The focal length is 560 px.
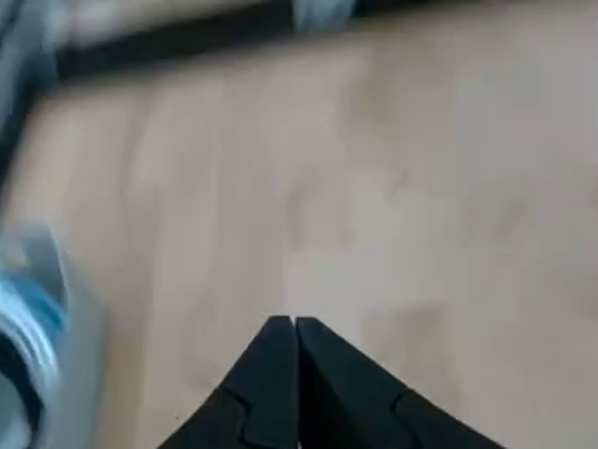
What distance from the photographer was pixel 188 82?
0.466m

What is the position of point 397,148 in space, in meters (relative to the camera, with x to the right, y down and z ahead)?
(0.064, -0.050, 0.383)

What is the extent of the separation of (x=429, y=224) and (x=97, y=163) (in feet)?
0.837

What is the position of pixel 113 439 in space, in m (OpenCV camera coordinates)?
(-0.104, 0.121, 0.302)

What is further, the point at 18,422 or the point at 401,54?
the point at 401,54

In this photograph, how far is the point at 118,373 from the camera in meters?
0.324

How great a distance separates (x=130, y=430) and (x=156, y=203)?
16.1 centimetres

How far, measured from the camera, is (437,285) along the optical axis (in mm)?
322

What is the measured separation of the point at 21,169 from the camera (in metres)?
0.446

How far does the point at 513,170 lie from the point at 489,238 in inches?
2.02

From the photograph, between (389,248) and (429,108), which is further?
(429,108)

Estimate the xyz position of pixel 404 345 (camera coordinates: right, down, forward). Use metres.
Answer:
(0.055, 0.065, 0.305)

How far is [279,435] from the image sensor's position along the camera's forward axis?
6.2 centimetres

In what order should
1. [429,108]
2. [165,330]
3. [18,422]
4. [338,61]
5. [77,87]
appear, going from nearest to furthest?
[18,422] < [165,330] < [429,108] < [338,61] < [77,87]

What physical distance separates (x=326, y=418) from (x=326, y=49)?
1.347ft

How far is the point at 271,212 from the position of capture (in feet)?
1.221

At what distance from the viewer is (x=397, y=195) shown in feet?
1.189

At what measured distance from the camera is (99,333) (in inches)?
12.72

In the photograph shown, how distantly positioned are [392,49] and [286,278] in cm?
20.8

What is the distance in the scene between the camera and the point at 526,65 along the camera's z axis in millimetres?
404

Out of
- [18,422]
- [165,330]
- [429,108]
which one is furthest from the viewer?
[429,108]

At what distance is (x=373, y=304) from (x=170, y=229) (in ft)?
0.486

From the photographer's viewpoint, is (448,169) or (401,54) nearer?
(448,169)
